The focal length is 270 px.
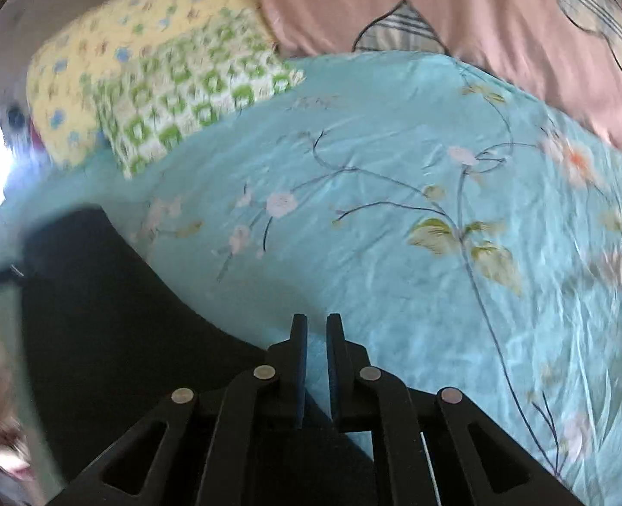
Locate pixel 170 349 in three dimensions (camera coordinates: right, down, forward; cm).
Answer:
(-7.4, 5.0, 11.8)

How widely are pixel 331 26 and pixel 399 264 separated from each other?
46.4 cm

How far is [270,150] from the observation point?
26.4 cm

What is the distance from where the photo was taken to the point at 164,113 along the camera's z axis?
0.32 metres

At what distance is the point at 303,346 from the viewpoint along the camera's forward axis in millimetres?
97

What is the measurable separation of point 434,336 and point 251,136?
0.955ft

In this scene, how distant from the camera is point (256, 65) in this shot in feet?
1.18

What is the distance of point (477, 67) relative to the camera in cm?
26.8

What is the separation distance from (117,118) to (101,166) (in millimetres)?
120

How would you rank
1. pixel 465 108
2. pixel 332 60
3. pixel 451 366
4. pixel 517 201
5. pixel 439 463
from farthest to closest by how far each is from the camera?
pixel 332 60
pixel 465 108
pixel 517 201
pixel 451 366
pixel 439 463

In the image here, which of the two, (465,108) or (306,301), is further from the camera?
(465,108)

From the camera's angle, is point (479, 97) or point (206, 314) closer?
point (206, 314)

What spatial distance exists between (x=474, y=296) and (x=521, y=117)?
282 mm

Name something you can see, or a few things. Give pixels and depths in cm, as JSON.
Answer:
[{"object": "pants", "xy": [102, 305], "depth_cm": 14.1}]

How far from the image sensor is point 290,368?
3.29 inches

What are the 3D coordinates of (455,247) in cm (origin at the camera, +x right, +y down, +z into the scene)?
(9.1, -0.4, 15.1)

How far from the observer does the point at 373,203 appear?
18.7 cm

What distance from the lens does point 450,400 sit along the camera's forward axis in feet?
0.20
